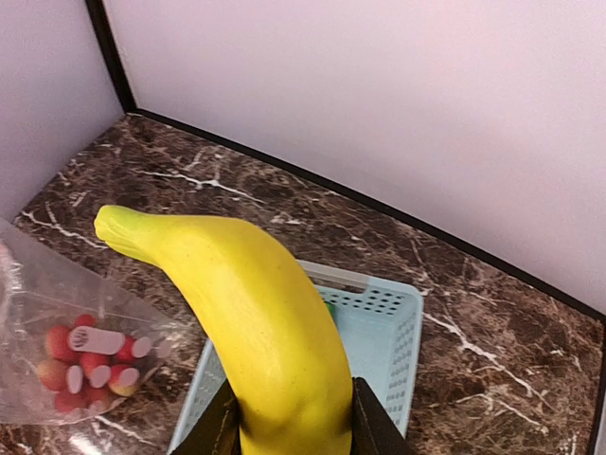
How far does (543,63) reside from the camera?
0.807 feet

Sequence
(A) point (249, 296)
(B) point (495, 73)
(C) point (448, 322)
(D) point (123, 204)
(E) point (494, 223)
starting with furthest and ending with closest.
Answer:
(D) point (123, 204)
(E) point (494, 223)
(C) point (448, 322)
(B) point (495, 73)
(A) point (249, 296)

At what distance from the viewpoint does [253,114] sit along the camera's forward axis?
21.59 inches

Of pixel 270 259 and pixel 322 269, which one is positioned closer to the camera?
pixel 270 259

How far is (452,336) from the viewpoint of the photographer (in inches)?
15.33

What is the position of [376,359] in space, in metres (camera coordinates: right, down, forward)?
(0.102, 0.163, 0.372)

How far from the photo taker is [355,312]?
0.404m

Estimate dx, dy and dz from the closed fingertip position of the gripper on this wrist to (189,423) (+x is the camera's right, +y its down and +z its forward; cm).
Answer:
(-10.3, 13.9, 17.4)

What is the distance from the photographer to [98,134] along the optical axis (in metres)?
0.686

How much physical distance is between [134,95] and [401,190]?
65.5cm

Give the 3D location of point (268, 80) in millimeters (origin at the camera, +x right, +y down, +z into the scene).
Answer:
(-41, -233, 475)

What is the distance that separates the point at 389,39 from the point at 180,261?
37.3cm

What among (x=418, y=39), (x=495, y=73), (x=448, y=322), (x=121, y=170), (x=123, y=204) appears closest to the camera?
(x=495, y=73)

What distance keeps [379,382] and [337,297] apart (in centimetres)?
12.0

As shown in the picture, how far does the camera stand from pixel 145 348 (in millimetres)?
325

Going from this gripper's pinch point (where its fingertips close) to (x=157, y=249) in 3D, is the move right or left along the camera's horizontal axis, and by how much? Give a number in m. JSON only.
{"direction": "left", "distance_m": 0.038}

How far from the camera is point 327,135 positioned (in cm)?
49.9

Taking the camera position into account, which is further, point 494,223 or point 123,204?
point 123,204

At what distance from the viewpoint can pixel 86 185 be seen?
55.0cm

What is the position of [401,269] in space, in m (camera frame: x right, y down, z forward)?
(0.154, 0.060, 0.449)

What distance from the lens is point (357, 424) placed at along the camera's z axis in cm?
7.6

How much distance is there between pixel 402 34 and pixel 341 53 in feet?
0.295

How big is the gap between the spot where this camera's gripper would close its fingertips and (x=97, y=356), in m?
0.259

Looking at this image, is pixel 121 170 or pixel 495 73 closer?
pixel 495 73

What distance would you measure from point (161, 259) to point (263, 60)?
1.483 ft

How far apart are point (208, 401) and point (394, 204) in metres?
0.410

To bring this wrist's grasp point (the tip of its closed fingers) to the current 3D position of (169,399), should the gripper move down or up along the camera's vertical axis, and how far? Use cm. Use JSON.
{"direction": "down", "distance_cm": 16.0}
